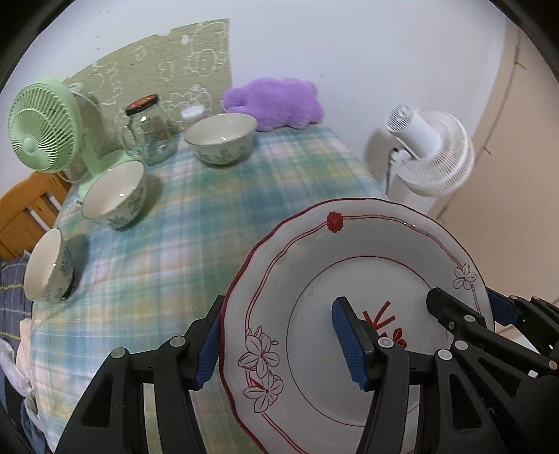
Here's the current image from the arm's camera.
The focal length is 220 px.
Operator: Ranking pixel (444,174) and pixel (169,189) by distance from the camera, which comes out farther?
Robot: pixel (444,174)
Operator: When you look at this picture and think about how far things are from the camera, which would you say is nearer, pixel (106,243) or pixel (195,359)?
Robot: pixel (195,359)
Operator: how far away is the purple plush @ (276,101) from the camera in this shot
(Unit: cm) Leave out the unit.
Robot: 37.9
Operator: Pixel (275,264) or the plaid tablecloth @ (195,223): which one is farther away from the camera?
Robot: plaid tablecloth @ (195,223)
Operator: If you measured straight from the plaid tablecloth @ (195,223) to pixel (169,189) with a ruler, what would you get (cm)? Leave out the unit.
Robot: 10.3
